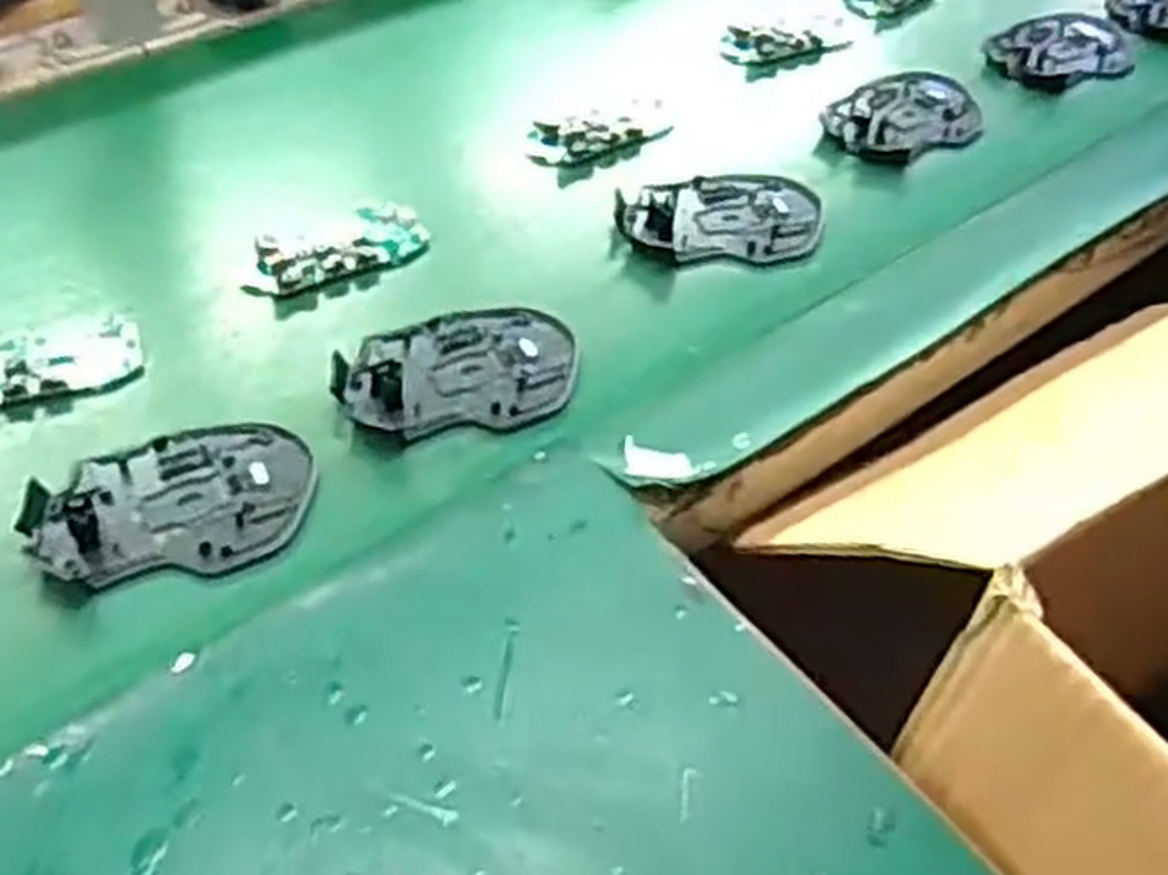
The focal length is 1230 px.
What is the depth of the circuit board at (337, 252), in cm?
63.4
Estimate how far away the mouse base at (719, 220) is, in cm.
67.3
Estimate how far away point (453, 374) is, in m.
0.566
